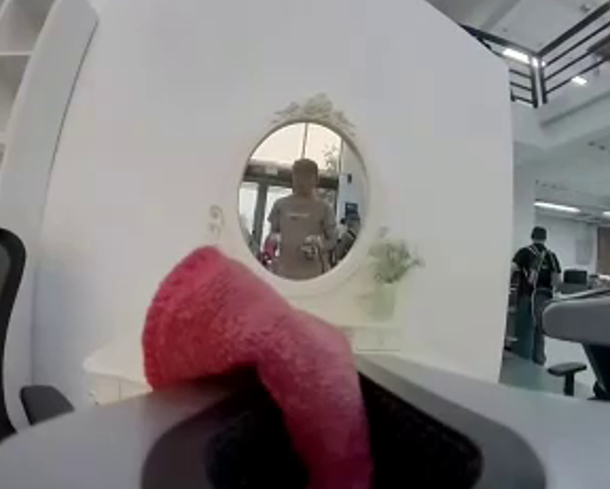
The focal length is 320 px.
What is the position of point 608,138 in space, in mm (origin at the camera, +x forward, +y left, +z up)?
(2697, -3615, 1148)

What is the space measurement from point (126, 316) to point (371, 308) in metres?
0.891

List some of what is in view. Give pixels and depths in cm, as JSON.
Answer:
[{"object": "pink cloth", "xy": [253, 337], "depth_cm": 7.1}]

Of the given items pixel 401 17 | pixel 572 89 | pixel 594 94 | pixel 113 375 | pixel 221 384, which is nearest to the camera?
pixel 221 384

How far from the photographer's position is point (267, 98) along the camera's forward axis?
111.4cm

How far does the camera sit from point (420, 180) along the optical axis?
118.3cm

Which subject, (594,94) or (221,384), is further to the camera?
(594,94)

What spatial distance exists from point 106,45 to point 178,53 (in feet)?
1.112

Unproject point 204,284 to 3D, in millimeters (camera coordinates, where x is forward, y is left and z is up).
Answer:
(78, 25, -10)

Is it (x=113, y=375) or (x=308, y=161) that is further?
(x=308, y=161)

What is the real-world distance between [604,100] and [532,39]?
3.152 meters

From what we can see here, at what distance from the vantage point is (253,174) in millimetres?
1126

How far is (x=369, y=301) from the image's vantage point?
1153 millimetres

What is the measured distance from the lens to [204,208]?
1.108 metres

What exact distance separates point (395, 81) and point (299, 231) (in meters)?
0.732

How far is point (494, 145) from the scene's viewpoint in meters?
1.245

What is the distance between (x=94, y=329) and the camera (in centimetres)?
109.9

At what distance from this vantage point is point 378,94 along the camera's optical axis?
1.156 m
